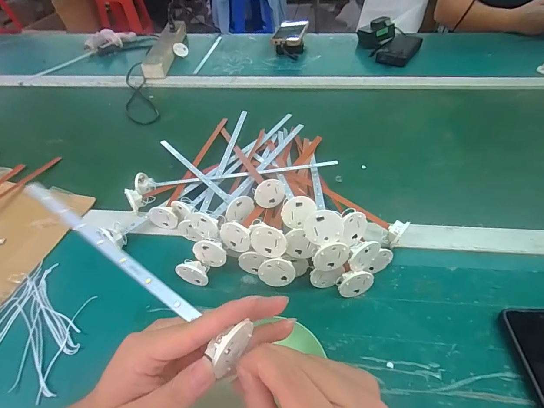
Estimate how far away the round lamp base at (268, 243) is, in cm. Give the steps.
Edge pixels: (250, 241), (286, 241)
Actual size: about 3.8 cm
Size in the image = 286 - 250 = 36 px
Focal length: about 310 px
Distance = focal length * actual size / size in the image = 310 * 3.8 / 36 = 32.7 cm
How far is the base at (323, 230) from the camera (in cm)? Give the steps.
Edge pixels: (303, 227), (343, 227)
Actual size: about 3.9 cm
Size in the image = 343 - 303 = 40 px
Distance = focal length * actual size / size in the image = 310 * 3.9 / 40 = 30.2 cm
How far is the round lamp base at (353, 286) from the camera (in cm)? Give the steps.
Edge pixels: (339, 284), (373, 283)
Actual size: about 3.7 cm
Size in the image = sqrt((373 - 339)^2 + (284 - 283)^2) = 34 px
Distance = focal length * actual size / size in the image = 310 * 3.7 / 34 = 33.7 cm
